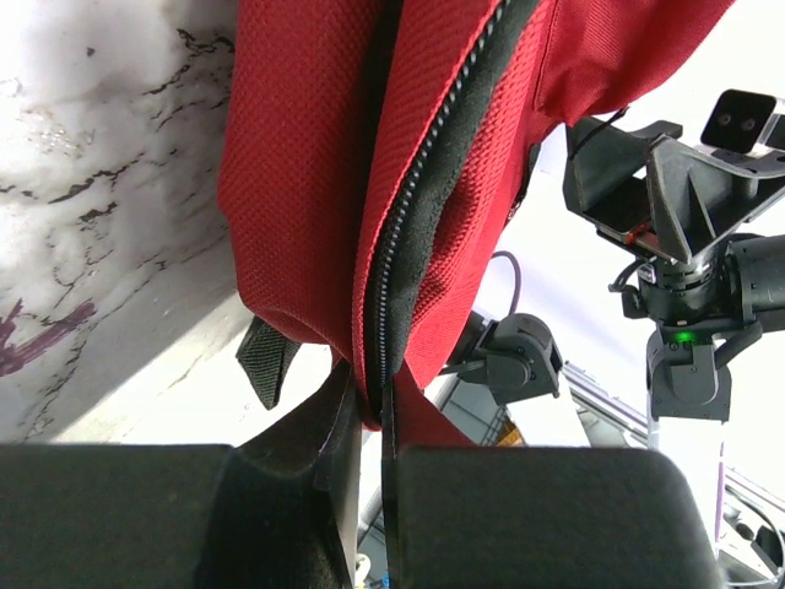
sideways alignment to the bag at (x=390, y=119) - right by 0.6 centimeters
the black zip sideways distance from gripper - right by 0.7 centimeters
